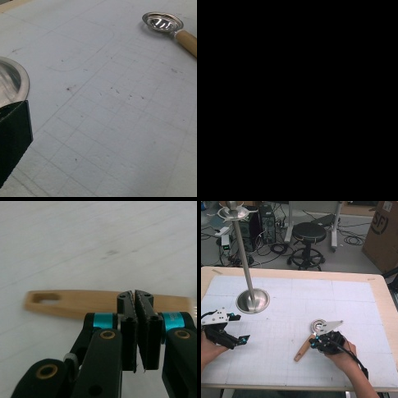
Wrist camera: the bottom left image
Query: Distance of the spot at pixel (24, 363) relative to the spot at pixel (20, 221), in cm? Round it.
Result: 14 centimetres.
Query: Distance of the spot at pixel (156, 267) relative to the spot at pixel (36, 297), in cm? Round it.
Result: 10 centimetres.
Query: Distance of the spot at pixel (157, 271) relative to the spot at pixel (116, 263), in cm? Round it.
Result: 4 centimetres.
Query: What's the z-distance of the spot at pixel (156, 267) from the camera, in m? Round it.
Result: 0.15 metres.
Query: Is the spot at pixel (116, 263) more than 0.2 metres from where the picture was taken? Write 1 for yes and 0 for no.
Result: 0
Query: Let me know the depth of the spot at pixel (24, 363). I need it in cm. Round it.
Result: 12 centimetres.
